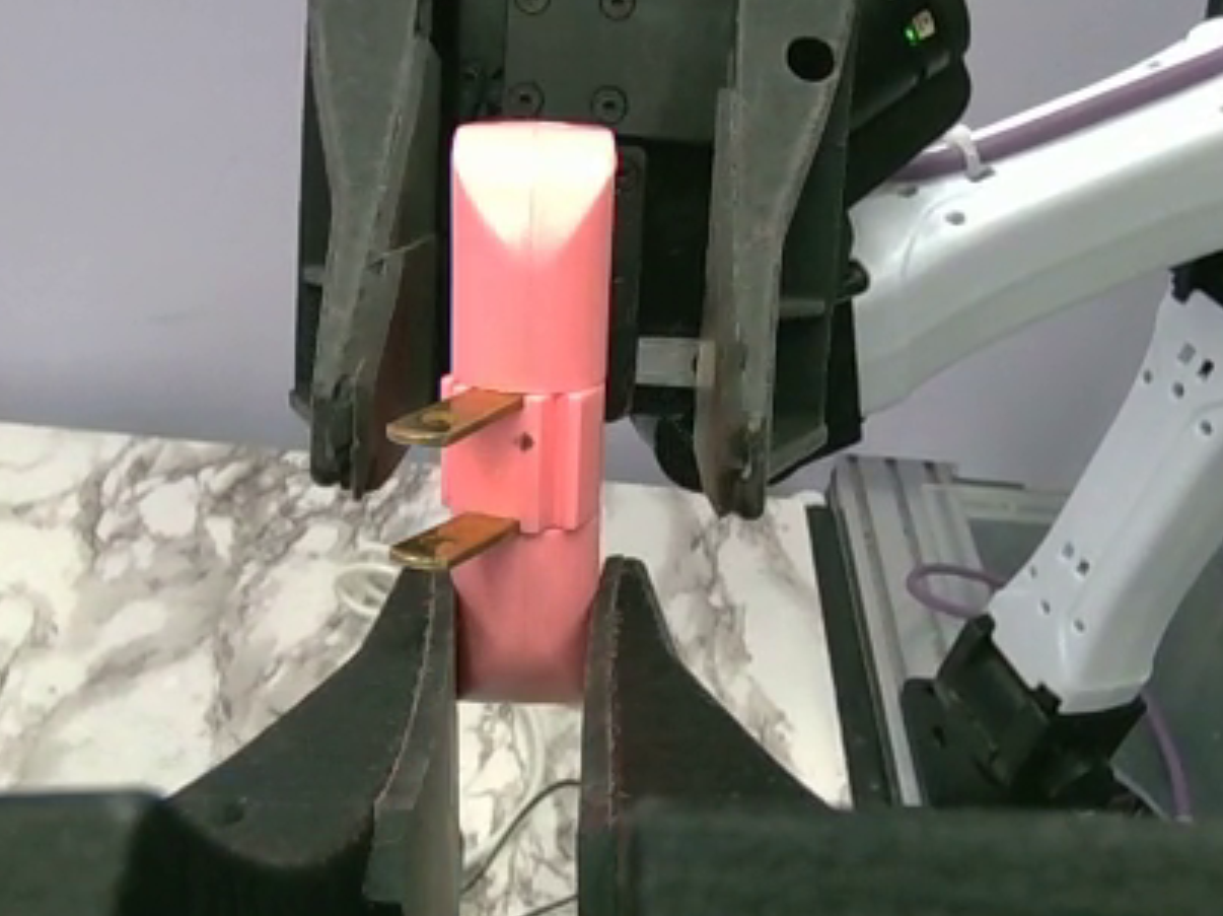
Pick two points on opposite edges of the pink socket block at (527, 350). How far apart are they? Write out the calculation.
Physical size ≈ 6.1 cm
Opposite edges: (514, 697), (536, 123)
Size in pixels = √((536 − 514)² + (697 − 123)²) = 574 px
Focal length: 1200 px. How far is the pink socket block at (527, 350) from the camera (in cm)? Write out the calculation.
Depth = focal length × physical size ÷ size in pixels = 1200 × 6.1 ÷ 574 = 12.8 cm
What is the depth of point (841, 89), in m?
0.188
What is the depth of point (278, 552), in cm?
77.2
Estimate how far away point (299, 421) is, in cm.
88.1
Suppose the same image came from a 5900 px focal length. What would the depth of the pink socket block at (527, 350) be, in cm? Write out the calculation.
Depth = focal length × physical size ÷ size in pixels = 5900 × 6.1 ÷ 574 = 62.7 cm
